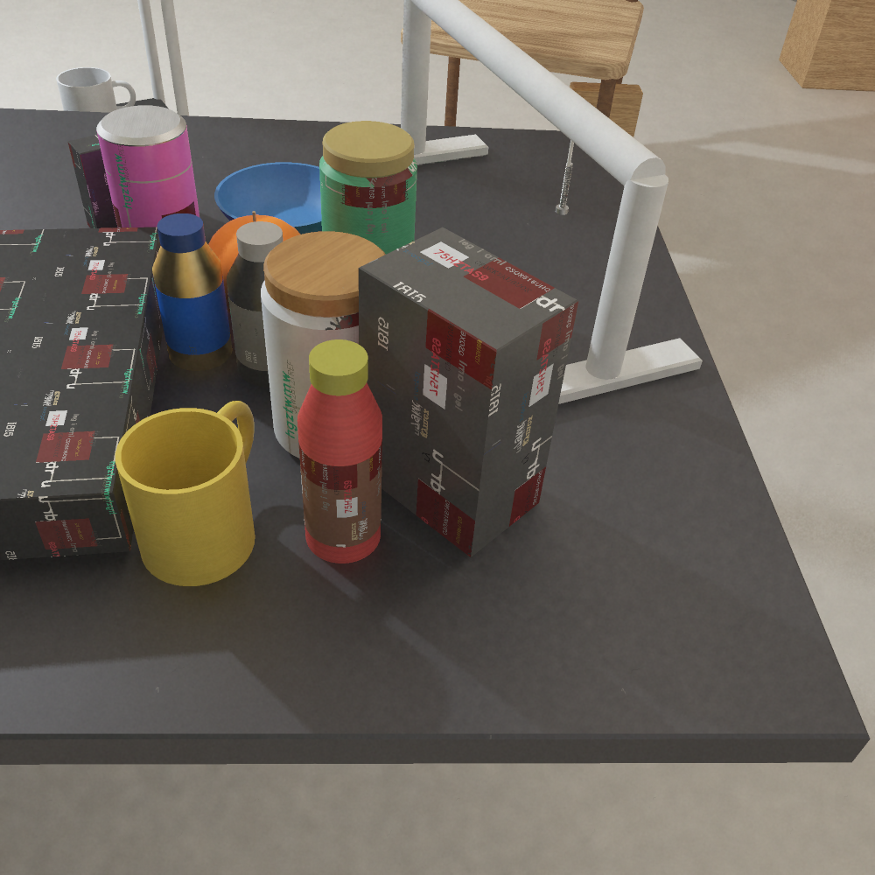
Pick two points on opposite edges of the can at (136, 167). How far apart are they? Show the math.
True size ≈ 6.5 cm
Edge pixels: (106, 174), (191, 157)
Apparent size = √((191 - 106)² + (174 - 157)²) = 87 px
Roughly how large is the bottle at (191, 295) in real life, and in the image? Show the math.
True size ≈ 11.3 cm
Edge pixels: (177, 213), (205, 369)
Apparent size = √((205 - 177)² + (369 - 213)²) = 158 px
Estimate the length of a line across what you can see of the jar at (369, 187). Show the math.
True size ≈ 7.2 cm
Edge pixels: (320, 185), (415, 189)
Apparent size = √((415 - 320)² + (189 - 185)²) = 95 px
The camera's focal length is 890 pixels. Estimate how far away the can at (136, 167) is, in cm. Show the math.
Distance from the camera = focal length × true size / apparent size = 890 × 6.5 / 87 = 66.5 cm
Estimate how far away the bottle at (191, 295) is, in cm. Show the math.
Distance from the camera = focal length × true size / apparent size = 890 × 11.3 / 158 = 63.7 cm
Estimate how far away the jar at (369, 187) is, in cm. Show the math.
Distance from the camera = focal length × true size / apparent size = 890 × 7.2 / 95 = 67.5 cm
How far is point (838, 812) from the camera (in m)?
1.088
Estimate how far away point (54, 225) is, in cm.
78.8
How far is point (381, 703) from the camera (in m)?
0.463
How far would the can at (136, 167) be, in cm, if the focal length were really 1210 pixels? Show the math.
Distance from the camera = focal length × true size / apparent size = 1210 × 6.5 / 87 = 90.4 cm
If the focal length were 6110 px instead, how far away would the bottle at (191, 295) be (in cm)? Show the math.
Distance from the camera = focal length × true size / apparent size = 6110 × 11.3 / 158 = 437.0 cm
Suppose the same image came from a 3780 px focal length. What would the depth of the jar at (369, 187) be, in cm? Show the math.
Distance from the camera = focal length × true size / apparent size = 3780 × 7.2 / 95 = 286.5 cm
